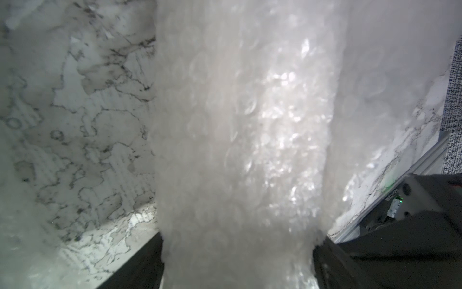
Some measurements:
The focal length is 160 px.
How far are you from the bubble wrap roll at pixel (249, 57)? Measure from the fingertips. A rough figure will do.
About 9 centimetres.
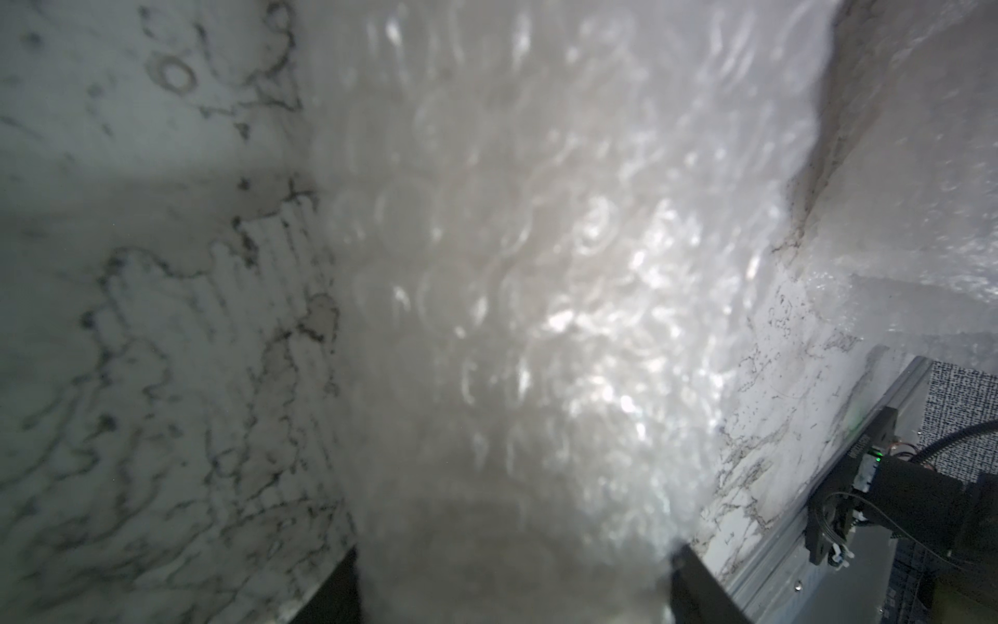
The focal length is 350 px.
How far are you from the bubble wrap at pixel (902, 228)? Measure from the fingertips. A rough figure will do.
About 22 centimetres.
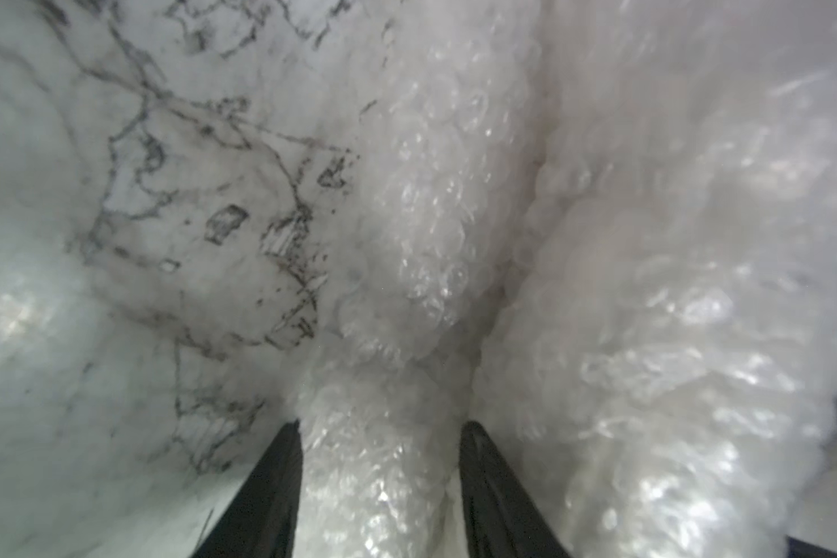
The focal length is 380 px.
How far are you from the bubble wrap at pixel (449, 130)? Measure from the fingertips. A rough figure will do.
About 8 centimetres.
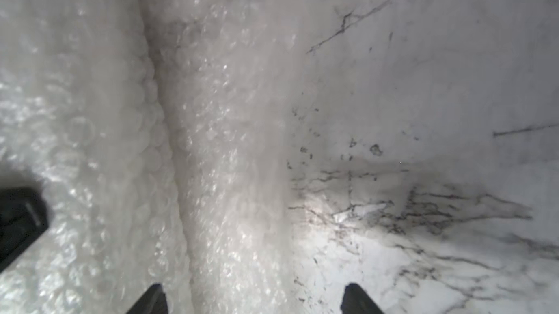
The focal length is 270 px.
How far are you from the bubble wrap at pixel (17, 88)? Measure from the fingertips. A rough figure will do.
About 10 centimetres.
